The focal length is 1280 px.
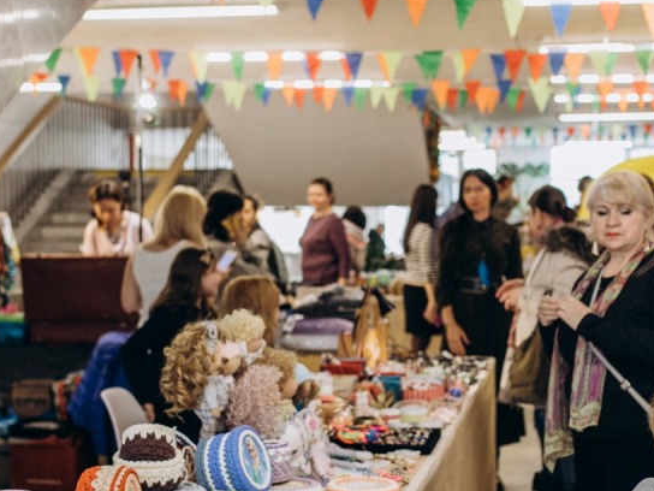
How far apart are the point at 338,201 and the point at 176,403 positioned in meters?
15.9

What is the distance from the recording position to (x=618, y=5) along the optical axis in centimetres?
834

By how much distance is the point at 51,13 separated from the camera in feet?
18.8

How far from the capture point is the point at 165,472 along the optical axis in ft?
9.95

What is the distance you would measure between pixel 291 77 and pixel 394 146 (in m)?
3.30

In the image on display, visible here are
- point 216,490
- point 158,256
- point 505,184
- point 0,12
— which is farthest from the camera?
point 505,184

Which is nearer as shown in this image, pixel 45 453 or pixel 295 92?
pixel 45 453

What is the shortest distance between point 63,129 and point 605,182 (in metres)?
16.1

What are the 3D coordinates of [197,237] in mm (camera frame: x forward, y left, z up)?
(6341, 639, 37)

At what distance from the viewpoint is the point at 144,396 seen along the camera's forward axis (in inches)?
205

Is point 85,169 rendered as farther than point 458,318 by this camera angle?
Yes

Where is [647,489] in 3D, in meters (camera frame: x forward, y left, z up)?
(2.68, -0.68, -0.52)

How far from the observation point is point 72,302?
7617 millimetres

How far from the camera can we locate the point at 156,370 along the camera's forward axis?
5.13 metres

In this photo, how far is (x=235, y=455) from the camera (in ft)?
10.5

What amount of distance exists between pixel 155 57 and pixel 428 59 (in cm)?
258

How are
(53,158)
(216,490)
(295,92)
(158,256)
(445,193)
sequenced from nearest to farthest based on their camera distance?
1. (216,490)
2. (158,256)
3. (295,92)
4. (53,158)
5. (445,193)

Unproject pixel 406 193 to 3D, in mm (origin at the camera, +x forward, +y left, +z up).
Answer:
(18842, -1180, 769)

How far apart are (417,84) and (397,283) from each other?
6054 millimetres

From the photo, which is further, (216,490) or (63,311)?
(63,311)

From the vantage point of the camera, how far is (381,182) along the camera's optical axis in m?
18.7

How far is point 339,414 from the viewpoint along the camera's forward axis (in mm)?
4646

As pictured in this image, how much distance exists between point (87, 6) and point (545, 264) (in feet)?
8.24
